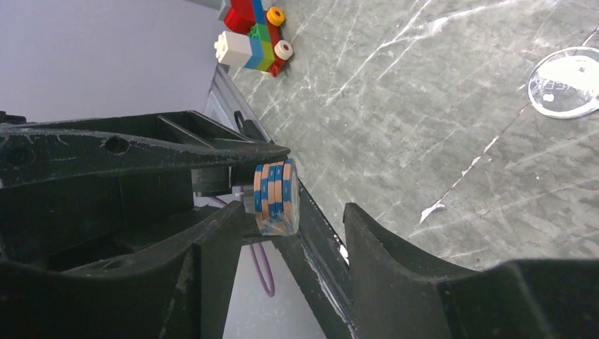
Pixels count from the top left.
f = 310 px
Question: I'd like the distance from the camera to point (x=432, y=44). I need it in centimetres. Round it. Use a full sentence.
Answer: Point (x=432, y=44) appears at a camera distance of 30 centimeters.

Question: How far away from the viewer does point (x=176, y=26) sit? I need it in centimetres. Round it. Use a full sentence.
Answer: Point (x=176, y=26) sits 58 centimeters from the camera.

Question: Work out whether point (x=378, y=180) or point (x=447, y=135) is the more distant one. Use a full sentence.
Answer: From the camera's viewpoint, the farther of point (x=378, y=180) and point (x=447, y=135) is point (x=378, y=180).

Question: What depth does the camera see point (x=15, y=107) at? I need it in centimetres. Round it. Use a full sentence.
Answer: The camera sees point (x=15, y=107) at a depth of 54 centimeters.

